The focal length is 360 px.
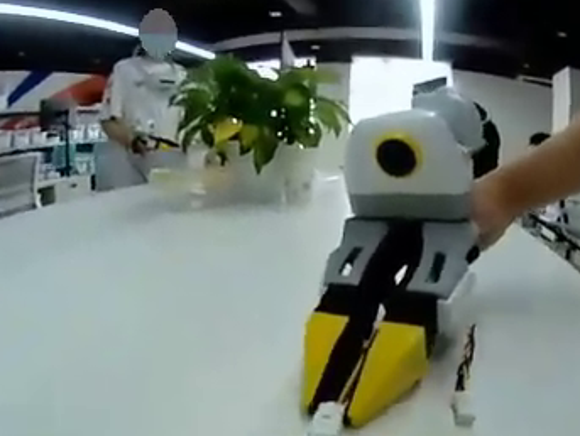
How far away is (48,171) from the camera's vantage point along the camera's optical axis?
347.7cm

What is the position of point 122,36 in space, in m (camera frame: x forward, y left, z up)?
(4.627, 2.627, 2.935)

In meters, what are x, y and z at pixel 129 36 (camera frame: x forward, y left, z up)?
(4.656, 2.518, 2.924)

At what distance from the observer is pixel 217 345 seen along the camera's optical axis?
19.6 centimetres

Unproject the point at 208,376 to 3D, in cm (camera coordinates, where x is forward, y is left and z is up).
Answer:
(16.6, 4.3, -7.9)

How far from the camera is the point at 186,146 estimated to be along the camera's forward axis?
2.442 feet

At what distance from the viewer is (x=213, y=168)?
2.346 ft

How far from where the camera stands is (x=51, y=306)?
0.790ft

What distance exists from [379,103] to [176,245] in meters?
5.571

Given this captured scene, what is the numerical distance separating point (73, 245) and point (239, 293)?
299 millimetres

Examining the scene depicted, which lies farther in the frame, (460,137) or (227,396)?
(460,137)

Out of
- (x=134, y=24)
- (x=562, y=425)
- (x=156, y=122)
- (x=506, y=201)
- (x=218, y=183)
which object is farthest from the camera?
(x=134, y=24)

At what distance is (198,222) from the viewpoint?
553 millimetres

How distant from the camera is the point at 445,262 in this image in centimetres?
17.5

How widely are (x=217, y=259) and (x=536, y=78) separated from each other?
595.8 centimetres

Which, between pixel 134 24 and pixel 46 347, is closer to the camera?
pixel 46 347

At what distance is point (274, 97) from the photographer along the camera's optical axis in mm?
668

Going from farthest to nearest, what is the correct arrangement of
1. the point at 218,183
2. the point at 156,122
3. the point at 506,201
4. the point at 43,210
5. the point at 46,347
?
the point at 156,122 > the point at 43,210 > the point at 218,183 > the point at 506,201 > the point at 46,347

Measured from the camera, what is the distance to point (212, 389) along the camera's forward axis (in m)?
0.155

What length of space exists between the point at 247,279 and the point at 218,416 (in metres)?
0.172

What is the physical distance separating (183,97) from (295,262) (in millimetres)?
523

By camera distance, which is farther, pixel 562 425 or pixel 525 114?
pixel 525 114

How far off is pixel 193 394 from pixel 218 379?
17mm
